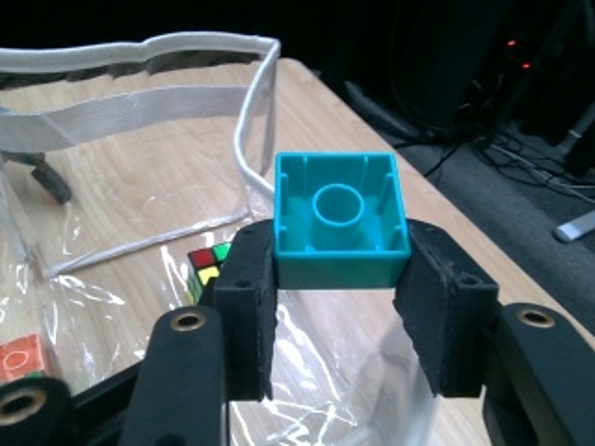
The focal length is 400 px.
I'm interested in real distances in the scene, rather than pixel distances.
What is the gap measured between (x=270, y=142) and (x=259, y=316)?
0.936 feet

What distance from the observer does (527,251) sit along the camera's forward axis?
1.462 m

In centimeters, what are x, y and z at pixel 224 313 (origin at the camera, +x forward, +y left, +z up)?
(7.0, 1.3, -1.6)

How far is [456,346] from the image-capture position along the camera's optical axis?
0.073 meters

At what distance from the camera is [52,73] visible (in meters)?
0.214

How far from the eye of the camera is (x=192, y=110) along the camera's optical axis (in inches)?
11.73

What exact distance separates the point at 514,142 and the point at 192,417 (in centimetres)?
224.0

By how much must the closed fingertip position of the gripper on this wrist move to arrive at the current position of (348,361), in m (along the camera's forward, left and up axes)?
(0.231, -0.033, -0.110)

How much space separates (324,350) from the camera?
346mm

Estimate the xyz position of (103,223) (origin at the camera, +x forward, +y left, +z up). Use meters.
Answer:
(0.394, 0.188, -0.001)

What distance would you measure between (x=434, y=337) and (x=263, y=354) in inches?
1.28

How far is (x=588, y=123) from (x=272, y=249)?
230.2cm

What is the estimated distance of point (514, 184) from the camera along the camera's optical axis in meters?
1.737

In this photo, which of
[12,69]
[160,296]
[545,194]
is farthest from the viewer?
[545,194]

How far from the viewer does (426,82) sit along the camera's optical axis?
1.633 metres

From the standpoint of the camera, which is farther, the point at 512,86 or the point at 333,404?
the point at 512,86

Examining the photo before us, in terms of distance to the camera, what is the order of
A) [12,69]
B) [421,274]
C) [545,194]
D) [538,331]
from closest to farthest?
[538,331] → [421,274] → [12,69] → [545,194]

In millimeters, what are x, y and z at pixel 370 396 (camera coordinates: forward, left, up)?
(326, -60, -141)

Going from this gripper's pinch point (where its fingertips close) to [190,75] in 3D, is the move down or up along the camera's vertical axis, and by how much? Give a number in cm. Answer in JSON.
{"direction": "up", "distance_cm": 11.3}

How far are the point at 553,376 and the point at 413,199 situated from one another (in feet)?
1.533

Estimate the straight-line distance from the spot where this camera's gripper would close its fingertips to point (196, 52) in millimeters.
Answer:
207

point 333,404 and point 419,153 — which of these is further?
point 419,153

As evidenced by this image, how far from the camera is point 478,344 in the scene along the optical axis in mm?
72

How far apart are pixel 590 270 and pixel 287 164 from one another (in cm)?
174.0

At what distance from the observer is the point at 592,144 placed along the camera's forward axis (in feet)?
5.910

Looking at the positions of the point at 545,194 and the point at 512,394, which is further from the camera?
the point at 545,194

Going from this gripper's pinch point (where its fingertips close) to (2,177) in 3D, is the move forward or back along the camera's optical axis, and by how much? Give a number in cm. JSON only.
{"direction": "forward", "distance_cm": 13.2}
